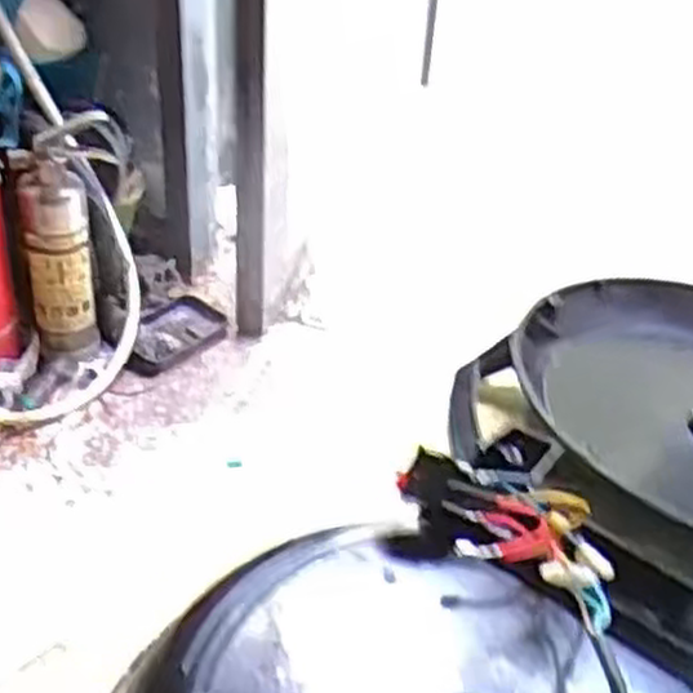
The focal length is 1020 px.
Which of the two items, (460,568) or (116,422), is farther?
(116,422)

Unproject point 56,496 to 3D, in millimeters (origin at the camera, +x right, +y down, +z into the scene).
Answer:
(-378, 195, 1298)

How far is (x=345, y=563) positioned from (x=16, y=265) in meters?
1.059

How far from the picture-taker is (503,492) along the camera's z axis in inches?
20.28

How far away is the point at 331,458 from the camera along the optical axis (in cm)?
150.5

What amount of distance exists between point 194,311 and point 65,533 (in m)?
0.459

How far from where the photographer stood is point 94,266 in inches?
58.07

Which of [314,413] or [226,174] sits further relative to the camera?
[226,174]

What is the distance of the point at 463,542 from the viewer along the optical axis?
48.8 cm

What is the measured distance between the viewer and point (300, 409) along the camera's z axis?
5.074 ft

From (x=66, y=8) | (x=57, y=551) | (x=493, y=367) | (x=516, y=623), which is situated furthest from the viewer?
(x=66, y=8)

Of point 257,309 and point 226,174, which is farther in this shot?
point 226,174

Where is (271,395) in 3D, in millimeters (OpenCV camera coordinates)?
(-115, 76, 1549)

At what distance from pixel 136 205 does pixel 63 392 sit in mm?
359

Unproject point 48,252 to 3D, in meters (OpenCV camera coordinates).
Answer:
(-0.410, -0.129, 1.399)

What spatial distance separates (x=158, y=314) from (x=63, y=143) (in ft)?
1.073

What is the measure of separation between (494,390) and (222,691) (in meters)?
0.401

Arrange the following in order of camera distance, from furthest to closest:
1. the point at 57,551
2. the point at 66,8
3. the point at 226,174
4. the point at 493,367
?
the point at 226,174 > the point at 66,8 > the point at 57,551 > the point at 493,367

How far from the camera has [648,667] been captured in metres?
0.486

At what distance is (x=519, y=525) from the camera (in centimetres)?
51.2

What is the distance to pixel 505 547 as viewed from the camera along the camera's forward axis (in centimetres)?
50.2

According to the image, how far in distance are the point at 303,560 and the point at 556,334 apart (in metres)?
0.357

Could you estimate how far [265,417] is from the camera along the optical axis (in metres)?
1.524
